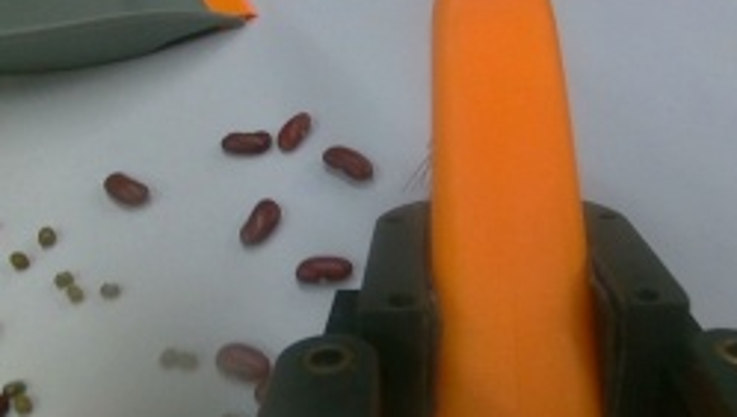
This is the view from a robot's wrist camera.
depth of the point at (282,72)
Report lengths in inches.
approx. 9.4 in
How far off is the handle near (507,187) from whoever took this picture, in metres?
approx. 0.075 m
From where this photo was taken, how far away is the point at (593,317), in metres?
approx. 0.078 m
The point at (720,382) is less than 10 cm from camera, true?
yep
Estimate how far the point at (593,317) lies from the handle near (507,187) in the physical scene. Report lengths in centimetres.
approx. 2.0 cm
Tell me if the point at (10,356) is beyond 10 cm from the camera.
yep
